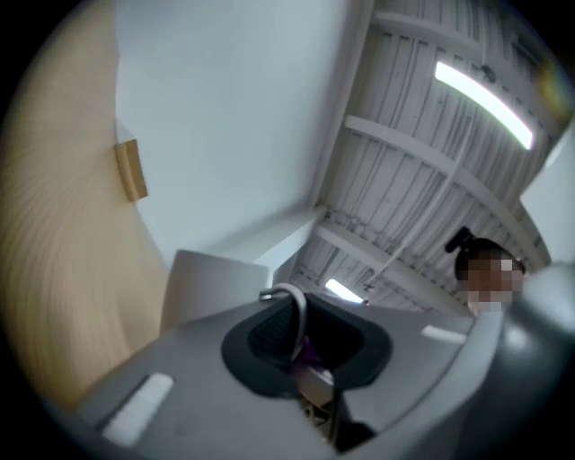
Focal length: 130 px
* **depth at the spot at pixel (341, 172):** 1.8 metres.
* **depth at the spot at pixel (362, 232):** 2.0 metres.
* **depth at the spot at pixel (311, 119):** 1.1 metres.
